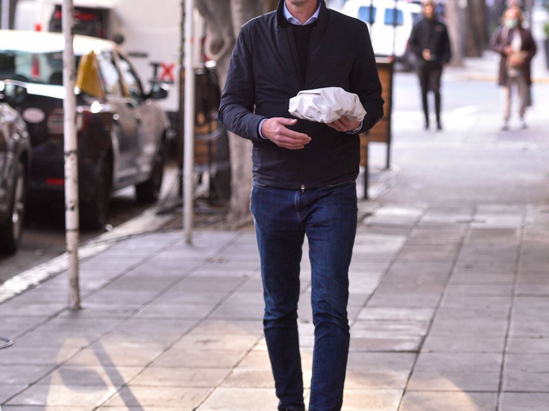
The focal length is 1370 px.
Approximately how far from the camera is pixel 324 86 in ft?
16.5

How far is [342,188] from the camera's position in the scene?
5.05 m

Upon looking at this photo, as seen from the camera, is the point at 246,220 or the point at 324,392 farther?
the point at 246,220

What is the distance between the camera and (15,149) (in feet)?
34.9

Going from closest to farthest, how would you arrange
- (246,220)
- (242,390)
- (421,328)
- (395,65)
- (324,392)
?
(324,392) → (242,390) → (421,328) → (246,220) → (395,65)

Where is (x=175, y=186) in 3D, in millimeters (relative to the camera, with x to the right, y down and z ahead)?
(-1019, -197, 14051)

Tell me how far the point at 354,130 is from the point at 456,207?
8.53m

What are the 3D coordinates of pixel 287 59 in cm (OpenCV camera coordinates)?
(5, -54, 504)

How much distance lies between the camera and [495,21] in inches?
2955

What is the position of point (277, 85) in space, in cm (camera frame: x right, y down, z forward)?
(1, -45, 505)

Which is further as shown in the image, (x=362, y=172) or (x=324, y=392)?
(x=362, y=172)

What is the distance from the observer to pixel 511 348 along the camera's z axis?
6967mm

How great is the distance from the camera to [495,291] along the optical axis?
8611 mm

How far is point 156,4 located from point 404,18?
74.7 feet

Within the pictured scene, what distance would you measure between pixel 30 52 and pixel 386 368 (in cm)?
696

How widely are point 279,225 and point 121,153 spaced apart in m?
7.95

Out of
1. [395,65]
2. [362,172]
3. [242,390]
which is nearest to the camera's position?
[242,390]

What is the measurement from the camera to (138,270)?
9.76m

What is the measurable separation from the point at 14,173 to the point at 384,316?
3930 millimetres

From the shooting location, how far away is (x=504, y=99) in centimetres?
2568

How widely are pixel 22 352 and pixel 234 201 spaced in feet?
16.7

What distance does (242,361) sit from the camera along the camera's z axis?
682 centimetres

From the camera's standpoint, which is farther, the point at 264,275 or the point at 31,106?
the point at 31,106
